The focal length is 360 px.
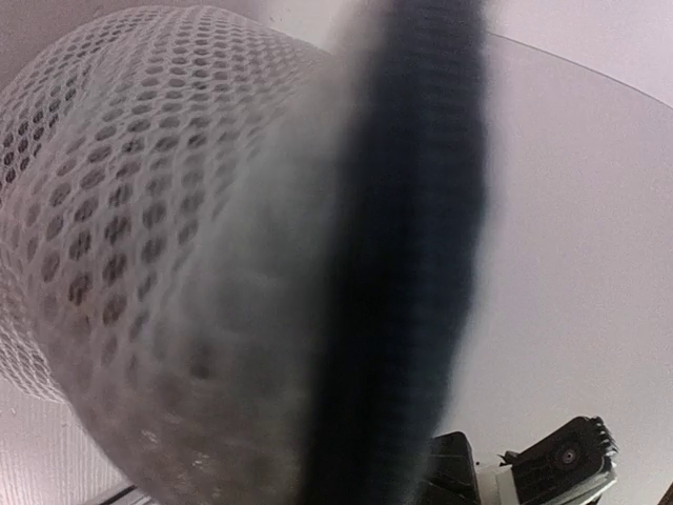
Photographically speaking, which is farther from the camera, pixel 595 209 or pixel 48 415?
pixel 595 209

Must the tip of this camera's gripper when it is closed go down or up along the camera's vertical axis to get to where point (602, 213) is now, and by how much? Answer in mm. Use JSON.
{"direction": "up", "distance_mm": 122}

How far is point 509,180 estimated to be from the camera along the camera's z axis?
643 millimetres

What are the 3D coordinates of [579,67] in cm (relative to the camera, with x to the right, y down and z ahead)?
(56.8, -40.4, 60.0)

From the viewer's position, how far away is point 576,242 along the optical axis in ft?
1.964

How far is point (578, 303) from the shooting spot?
0.591 metres

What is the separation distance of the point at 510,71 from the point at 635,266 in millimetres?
496

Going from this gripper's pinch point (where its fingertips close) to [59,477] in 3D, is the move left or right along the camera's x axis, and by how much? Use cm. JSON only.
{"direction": "left", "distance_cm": 15.3}

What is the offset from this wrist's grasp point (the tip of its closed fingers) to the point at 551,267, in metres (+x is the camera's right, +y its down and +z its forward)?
(0.440, -0.012, 0.519)

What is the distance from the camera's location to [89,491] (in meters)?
0.162

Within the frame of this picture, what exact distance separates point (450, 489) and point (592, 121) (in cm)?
78.0

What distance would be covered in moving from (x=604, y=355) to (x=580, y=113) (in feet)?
1.678

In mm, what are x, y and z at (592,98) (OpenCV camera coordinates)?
(580, -326, 592)

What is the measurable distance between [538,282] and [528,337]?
0.110m

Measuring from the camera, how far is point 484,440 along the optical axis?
0.630 meters

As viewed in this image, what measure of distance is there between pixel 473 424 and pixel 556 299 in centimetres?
30.5

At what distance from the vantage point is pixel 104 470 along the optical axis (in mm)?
174

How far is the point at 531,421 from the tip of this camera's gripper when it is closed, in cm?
73.2

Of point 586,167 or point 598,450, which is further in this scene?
point 586,167

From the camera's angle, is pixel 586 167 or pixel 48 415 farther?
pixel 586 167

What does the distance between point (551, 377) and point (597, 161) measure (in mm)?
456

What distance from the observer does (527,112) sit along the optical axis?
63.6 centimetres

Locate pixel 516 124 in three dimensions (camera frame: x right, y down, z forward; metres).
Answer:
(0.389, -0.252, 0.642)

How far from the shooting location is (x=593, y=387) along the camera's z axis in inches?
22.33

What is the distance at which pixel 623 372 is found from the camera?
548mm
